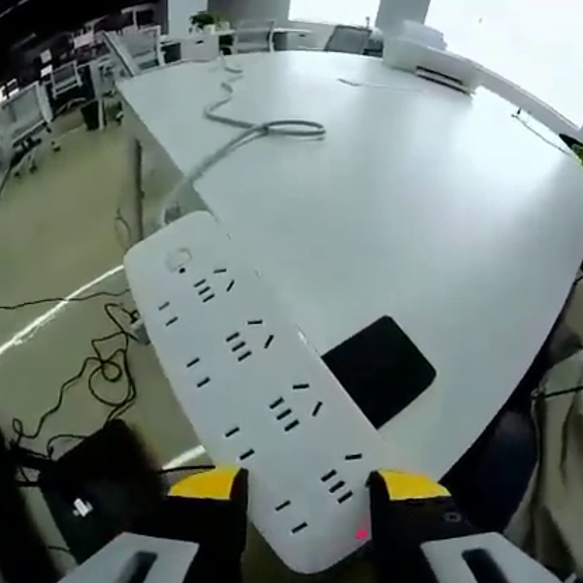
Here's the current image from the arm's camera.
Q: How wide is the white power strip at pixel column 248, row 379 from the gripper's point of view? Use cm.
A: It measures about 7.1 centimeters.
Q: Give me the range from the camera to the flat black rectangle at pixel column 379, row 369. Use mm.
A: Its depth is about 164 millimeters.
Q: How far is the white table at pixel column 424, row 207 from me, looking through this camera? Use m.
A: Somewhere near 0.245 meters.
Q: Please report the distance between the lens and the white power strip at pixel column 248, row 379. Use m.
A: Estimated at 0.142 meters.
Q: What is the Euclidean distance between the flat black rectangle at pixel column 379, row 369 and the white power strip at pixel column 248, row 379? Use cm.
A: Estimated: 7.3 centimeters.
